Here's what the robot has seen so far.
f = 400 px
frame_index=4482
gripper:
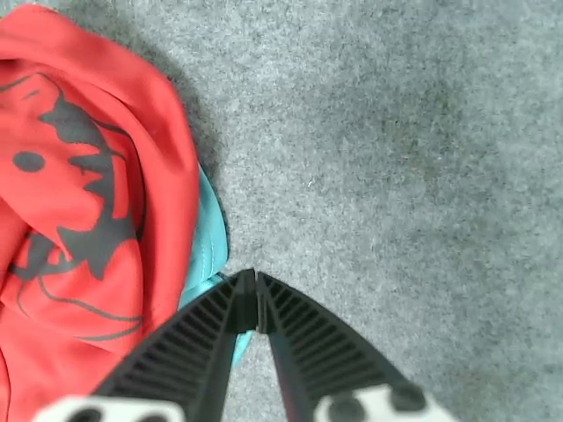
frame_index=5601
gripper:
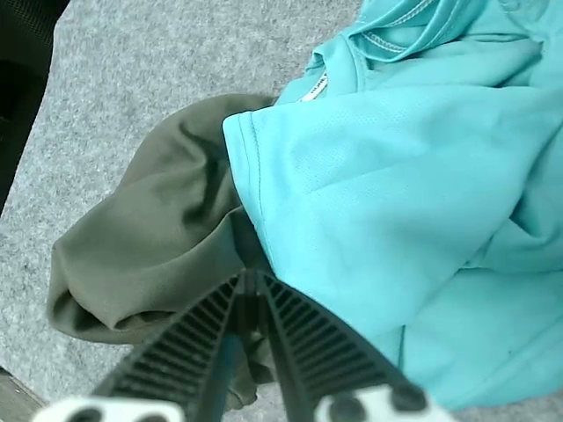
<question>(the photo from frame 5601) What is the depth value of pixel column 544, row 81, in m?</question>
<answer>0.176m</answer>
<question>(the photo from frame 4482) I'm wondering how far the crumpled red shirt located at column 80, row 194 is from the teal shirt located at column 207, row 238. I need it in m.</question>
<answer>0.074m</answer>
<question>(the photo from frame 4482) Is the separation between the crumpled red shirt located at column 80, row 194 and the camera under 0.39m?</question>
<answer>yes</answer>
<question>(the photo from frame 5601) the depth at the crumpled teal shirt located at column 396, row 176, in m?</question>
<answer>0.185m</answer>
